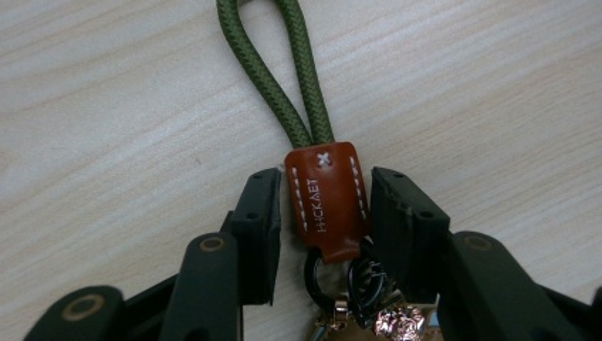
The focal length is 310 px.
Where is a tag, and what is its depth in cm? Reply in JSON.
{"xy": [323, 166], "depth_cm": 9.9}
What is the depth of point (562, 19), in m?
0.109
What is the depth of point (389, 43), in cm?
11.0
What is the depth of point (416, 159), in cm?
11.1
